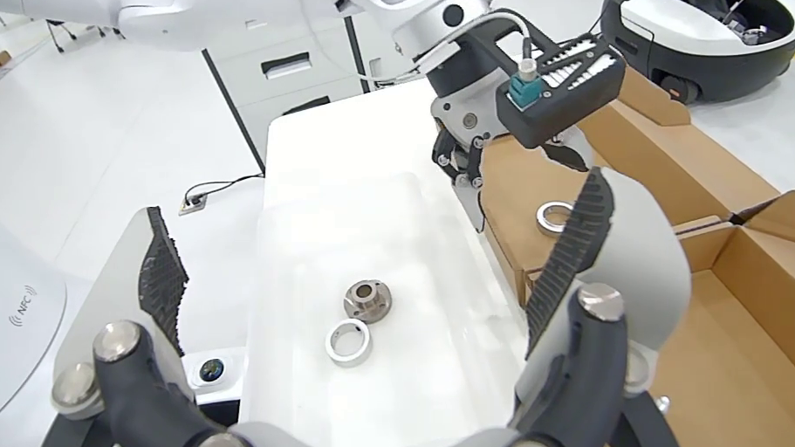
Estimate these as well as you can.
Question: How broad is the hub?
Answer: 52 mm

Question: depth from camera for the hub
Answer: 488 mm

